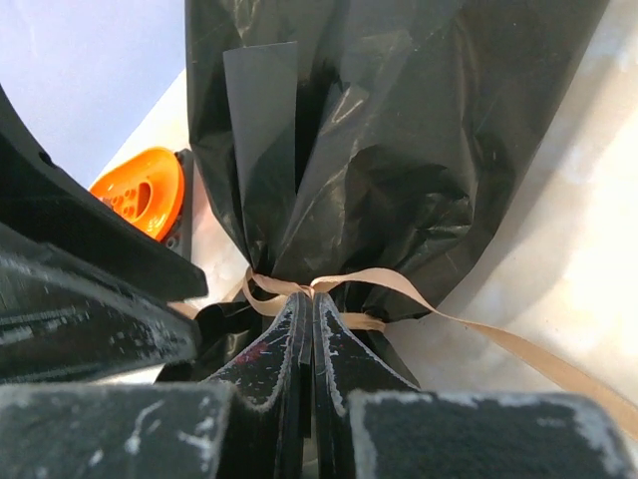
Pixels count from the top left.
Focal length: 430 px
depth from camera for the surface at x=470, y=250
Give it in mm. Leave out the unit. 178
Which object, the surface at x=502, y=311 or the surface at x=458, y=224, has more distance to the camera? surface at x=502, y=311
What's the distance from my viewpoint to the surface at x=427, y=67? Give it in mm. Leave out the unit. 154
From this vantage point, how far off is the surface at x=16, y=353? Give it in mm. Leave out the unit. 138
Depth reading at the surface at x=631, y=44? Give it in mm. Leave out the unit. 204
